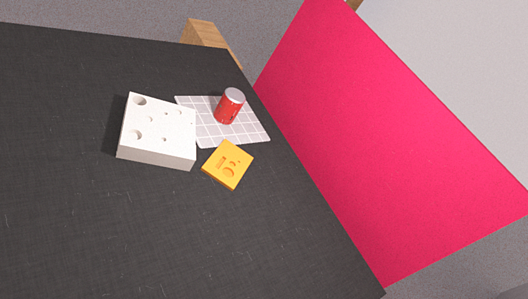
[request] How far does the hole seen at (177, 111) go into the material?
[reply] 0.8 centimetres.
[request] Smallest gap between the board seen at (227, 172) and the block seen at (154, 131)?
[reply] 3.2 centimetres.
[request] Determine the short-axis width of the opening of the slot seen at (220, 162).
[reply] 1.3 centimetres.
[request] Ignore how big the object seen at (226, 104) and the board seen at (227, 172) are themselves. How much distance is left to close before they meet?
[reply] 7.0 centimetres.
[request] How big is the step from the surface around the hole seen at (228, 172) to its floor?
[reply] 1.0 centimetres.
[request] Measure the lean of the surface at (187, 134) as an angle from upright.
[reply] 90°.
